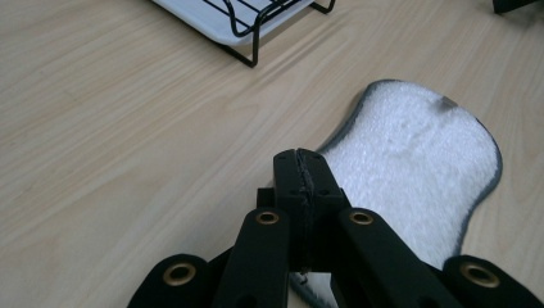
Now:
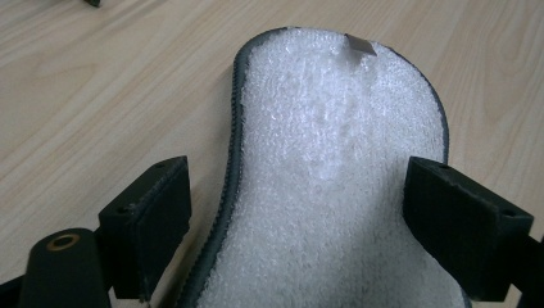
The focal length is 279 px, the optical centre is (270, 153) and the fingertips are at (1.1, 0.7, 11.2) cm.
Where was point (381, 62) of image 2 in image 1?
[461, 117]
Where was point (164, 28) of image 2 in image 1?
[296, 84]
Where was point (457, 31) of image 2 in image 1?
[498, 91]
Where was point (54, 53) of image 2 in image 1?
[232, 96]
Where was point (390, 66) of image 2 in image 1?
[467, 121]
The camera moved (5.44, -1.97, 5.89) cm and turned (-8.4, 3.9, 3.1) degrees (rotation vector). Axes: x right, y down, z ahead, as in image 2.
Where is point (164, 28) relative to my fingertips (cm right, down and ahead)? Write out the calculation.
In image 1: (296, 84)
Lens distortion: small
With the camera's turn undone = (296, 84) rotated by (8.4, -3.9, -3.1) degrees = (273, 38)
Shift in x = 273 - 164 = 109 px
Pixels from centre = 273 - 270 = 3 px
Depth = (focal length * move right - pixels from centre * move ahead) / shift = (279 * 5.44 - 3 * 5.89) / 109 = (1517.76 - 17.67) / 109 = 1500.09 / 109 = 13.8 cm
Right of the camera = (x - centre x) * depth / focal length = (164 - 270) * 13.8 / 279 = -5.2 cm
Down from the camera = (y - centre y) * depth / focal length = (28 - 153) * 13.8 / 279 = -6.2 cm
Offset = (right, down, depth) - fingertips = (-5.2, -6.2, 13.8) - (1.1, 0.7, 11.2) = (-6.3, -6.9, 2.6) cm
Would the fingertips close on that exact spot? no
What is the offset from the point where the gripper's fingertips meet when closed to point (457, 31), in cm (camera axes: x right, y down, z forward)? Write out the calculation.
In image 1: (498, 91)
Lens distortion: small, but the shift is too small to rely on once the turn is undone
Depth by eye: about 16.7 cm
Right of the camera = (x - centre x) * depth / focal length = (457 - 270) * 16.7 / 279 = 11.2 cm
Down from the camera = (y - centre y) * depth / focal length = (31 - 153) * 16.7 / 279 = -7.3 cm
Offset = (right, down, depth) - fingertips = (11.2, -7.3, 16.7) - (1.1, 0.7, 11.2) = (10.1, -8.0, 5.5) cm
Would the fingertips close on that exact spot? no
